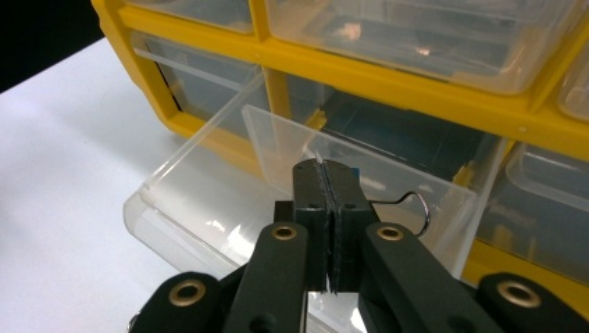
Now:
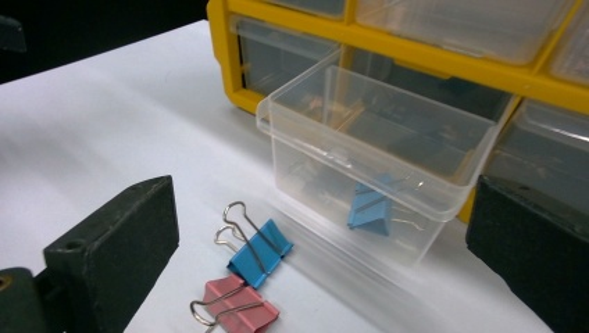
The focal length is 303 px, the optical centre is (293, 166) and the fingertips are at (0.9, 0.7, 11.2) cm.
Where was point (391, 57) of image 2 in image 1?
[328, 81]
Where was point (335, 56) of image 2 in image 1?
[257, 82]
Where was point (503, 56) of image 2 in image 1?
[484, 81]
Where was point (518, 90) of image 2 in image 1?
[511, 134]
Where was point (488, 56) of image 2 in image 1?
[462, 80]
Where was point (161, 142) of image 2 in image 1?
[90, 195]
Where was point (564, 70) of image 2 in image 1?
[582, 102]
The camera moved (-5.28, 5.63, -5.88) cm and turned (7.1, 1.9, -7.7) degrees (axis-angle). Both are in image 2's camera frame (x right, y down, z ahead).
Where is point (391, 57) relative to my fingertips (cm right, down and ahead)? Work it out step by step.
In image 1: (328, 81)
Lens distortion: small
Corrected for the turn = (328, 81) rotated by (-7.1, -1.9, 7.7) degrees = (325, 125)
Shift in y = 125 - 57 = 68 px
Pixels from centre = 125 - 166 = -41 px
Depth = (focal length * move down - pixels from centre * move ahead) / shift = (303 * 5.63 - (-41) * (-5.88)) / 68 = (1705.89 - 241.08) / 68 = 1464.81 / 68 = 21.5 cm
Right of the camera = (x - centre x) * depth / focal length = (391 - 293) * 21.5 / 303 = 7.0 cm
Down from the camera = (y - centre y) * depth / focal length = (57 - 166) * 21.5 / 303 = -7.7 cm
From the fingertips = (right, down, depth) - fingertips = (7.0, -7.7, 21.5) - (0.9, 0.7, 11.2) = (6.1, -8.4, 10.3) cm
Between the fingers? no
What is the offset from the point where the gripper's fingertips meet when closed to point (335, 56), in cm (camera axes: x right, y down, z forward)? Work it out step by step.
In image 1: (257, 82)
Lens distortion: small
Corrected for the turn = (257, 82) rotated by (-7.1, -1.9, 7.7) degrees = (257, 116)
Shift in x = 257 - 335 = -78 px
Pixels from centre = 257 - 293 = -36 px
Depth = (focal length * move right - pixels from centre * move ahead) / shift = (303 * (-5.28) - (-36) * (-5.88)) / (-78) = (-1599.84 - 211.68) / (-78) = -1811.52 / (-78) = 23.2 cm
Right of the camera = (x - centre x) * depth / focal length = (335 - 293) * 23.2 / 303 = 3.2 cm
Down from the camera = (y - centre y) * depth / focal length = (56 - 166) * 23.2 / 303 = -8.4 cm
From the fingertips = (right, down, depth) - fingertips = (3.2, -8.4, 23.2) - (0.9, 0.7, 11.2) = (2.3, -9.1, 12.0) cm
Between the fingers? no
